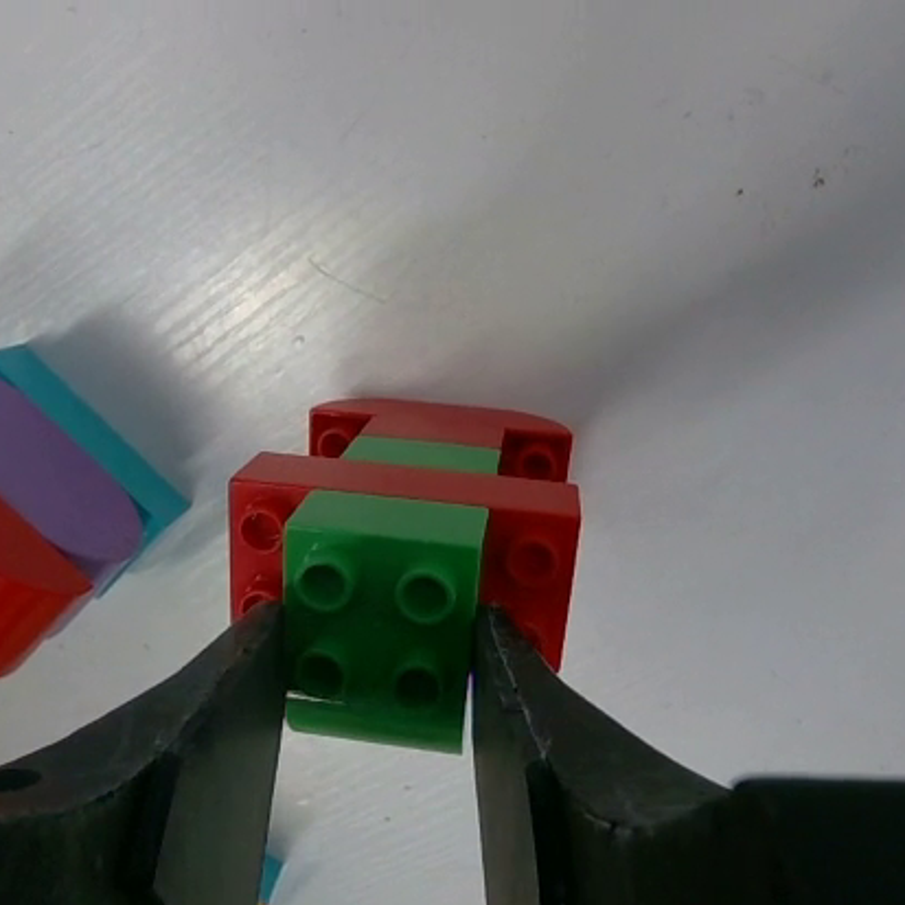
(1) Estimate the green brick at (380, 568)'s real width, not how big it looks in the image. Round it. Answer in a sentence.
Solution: The real-world width of the green brick at (380, 568) is close to 3cm.
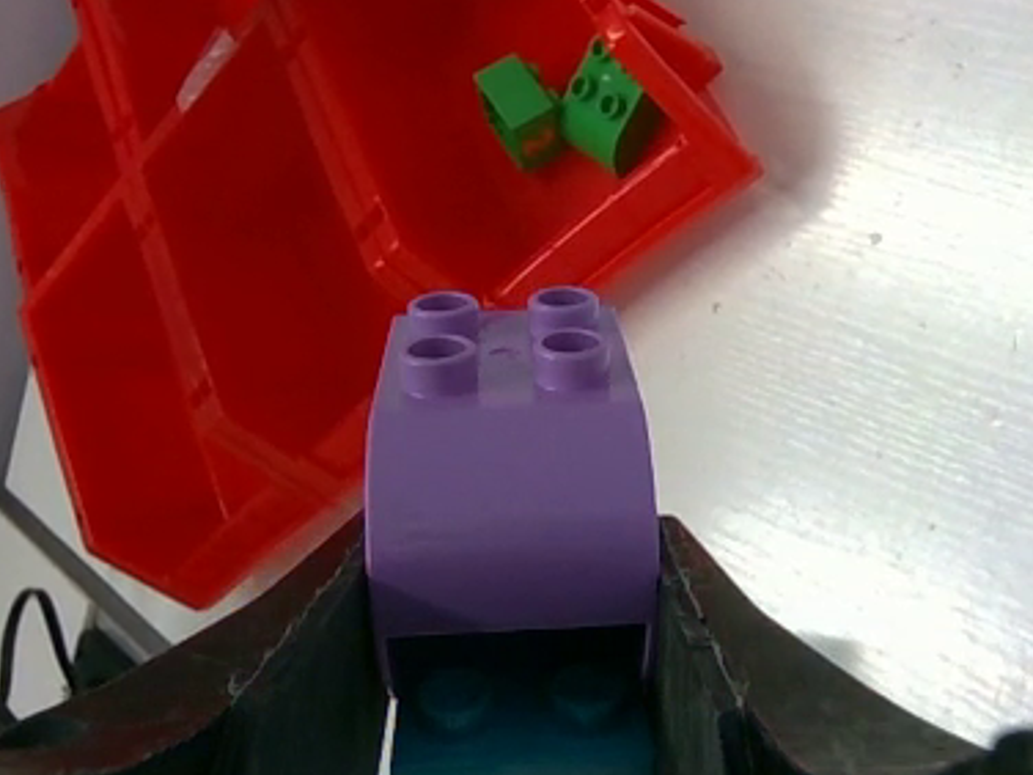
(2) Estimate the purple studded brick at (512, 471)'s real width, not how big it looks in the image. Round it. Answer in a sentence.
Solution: The real-world width of the purple studded brick at (512, 471) is close to 3cm.
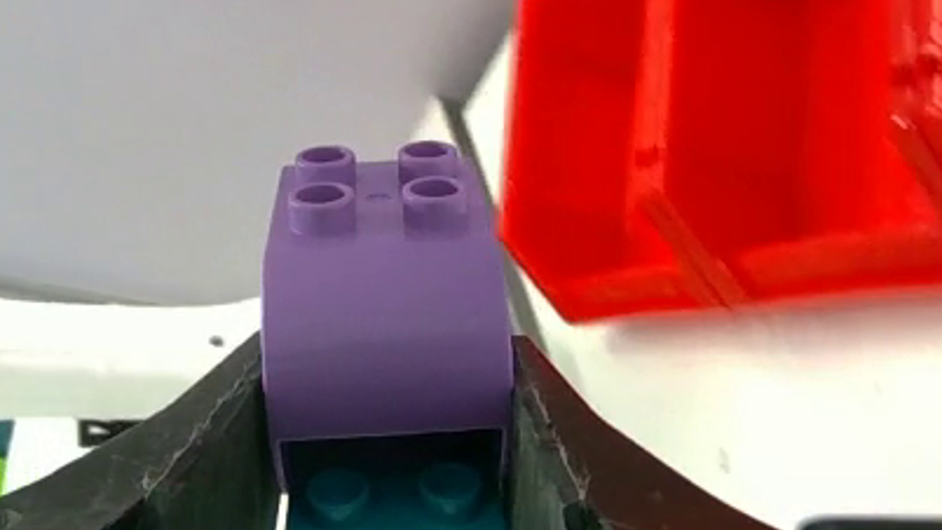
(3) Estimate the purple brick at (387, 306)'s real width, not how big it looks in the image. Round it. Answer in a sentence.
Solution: The real-world width of the purple brick at (387, 306) is close to 3cm.
